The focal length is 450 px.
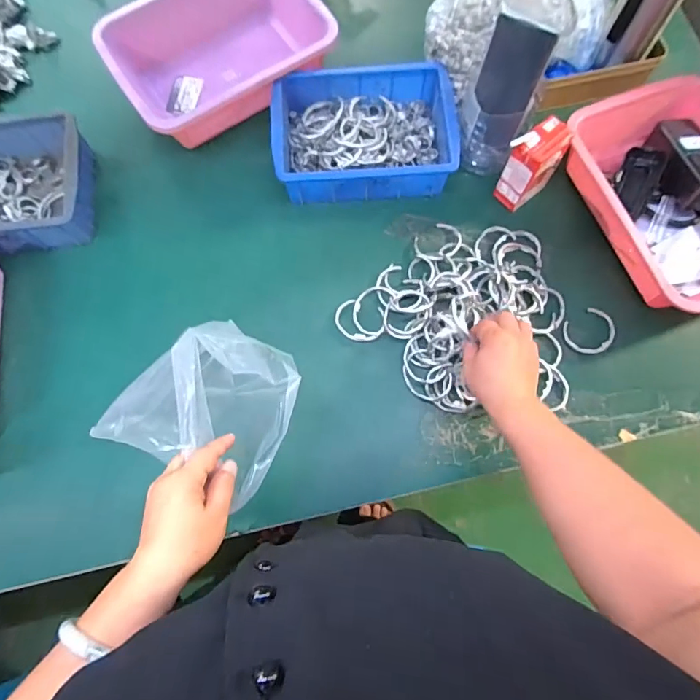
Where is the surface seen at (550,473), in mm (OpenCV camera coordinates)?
(170, 104, 379)

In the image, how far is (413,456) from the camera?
1.829 feet

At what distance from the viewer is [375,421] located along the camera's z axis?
0.570 meters

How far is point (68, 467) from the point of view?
0.571 metres

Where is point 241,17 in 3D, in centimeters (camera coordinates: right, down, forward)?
(-17.4, -53.5, 70.8)

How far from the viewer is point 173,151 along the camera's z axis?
676mm

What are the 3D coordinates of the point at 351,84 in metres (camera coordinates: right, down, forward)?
(0.001, -0.382, 0.635)

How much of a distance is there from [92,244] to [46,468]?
304 mm

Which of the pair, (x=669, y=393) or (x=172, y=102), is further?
(x=172, y=102)

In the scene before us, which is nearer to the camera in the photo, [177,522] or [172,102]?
[177,522]

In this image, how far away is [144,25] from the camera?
2.138 ft

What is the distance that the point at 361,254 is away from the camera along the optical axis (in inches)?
24.18

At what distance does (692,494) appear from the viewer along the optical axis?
124.8 cm

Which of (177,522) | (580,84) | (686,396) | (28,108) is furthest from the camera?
(28,108)

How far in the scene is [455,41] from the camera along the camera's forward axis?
599 millimetres

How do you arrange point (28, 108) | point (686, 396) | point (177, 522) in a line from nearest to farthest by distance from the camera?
1. point (177, 522)
2. point (686, 396)
3. point (28, 108)

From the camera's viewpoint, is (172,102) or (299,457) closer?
(299,457)

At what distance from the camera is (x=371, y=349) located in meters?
0.577

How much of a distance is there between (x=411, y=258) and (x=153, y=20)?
52.5 centimetres

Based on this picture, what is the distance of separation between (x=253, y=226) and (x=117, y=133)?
28.4 cm

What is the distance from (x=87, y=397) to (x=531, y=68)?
0.686 m

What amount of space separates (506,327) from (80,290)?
1.798 feet

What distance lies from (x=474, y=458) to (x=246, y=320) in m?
0.343
